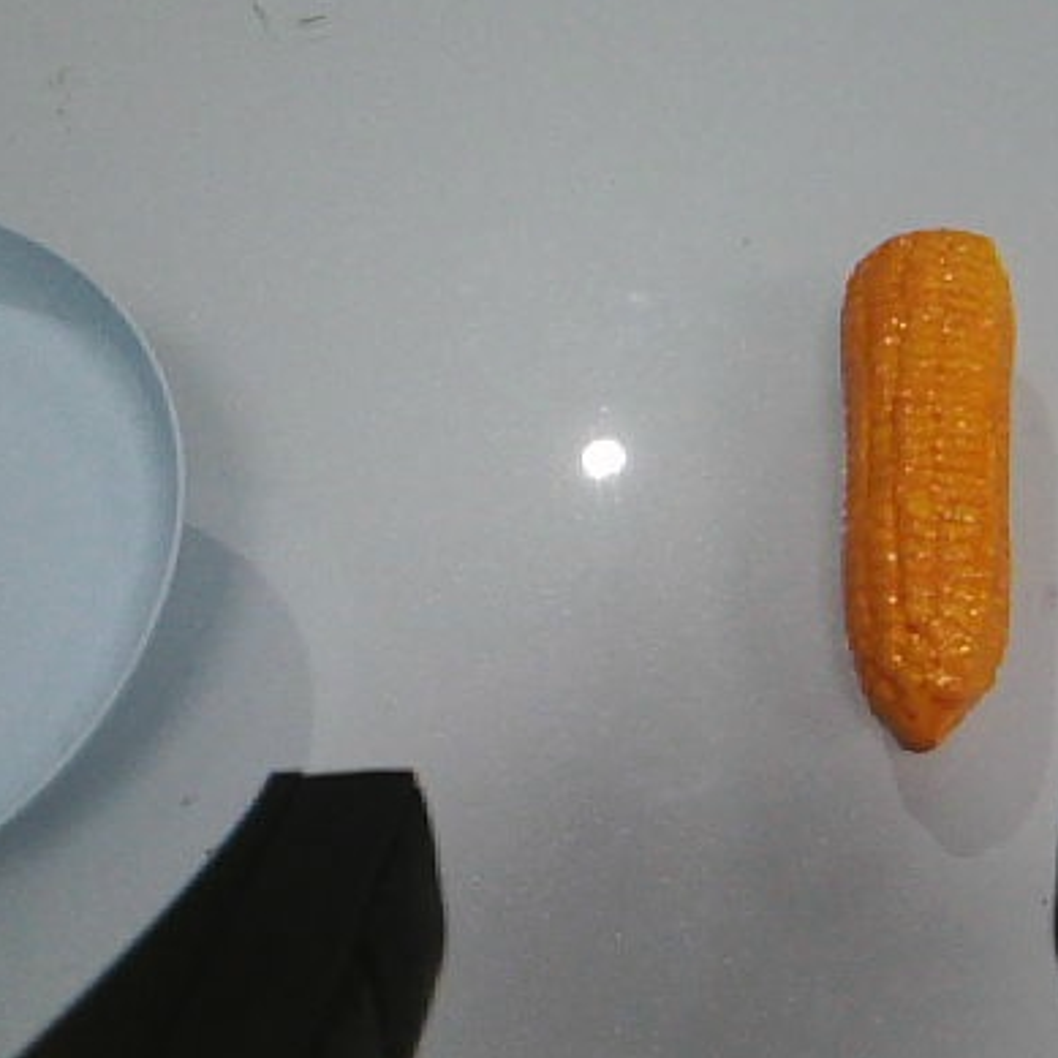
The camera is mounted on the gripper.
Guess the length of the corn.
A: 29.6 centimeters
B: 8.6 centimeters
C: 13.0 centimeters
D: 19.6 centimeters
C
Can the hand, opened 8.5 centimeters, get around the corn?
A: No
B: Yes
B
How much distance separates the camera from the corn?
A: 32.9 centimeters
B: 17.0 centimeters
A
